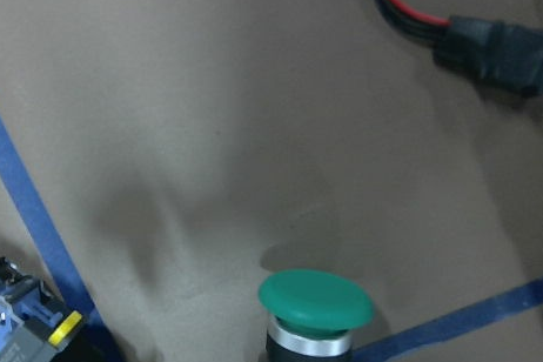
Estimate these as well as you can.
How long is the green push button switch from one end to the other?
Somewhere around 3.7 cm.
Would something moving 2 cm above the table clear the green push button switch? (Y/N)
N
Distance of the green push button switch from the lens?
That's 17.6 cm.
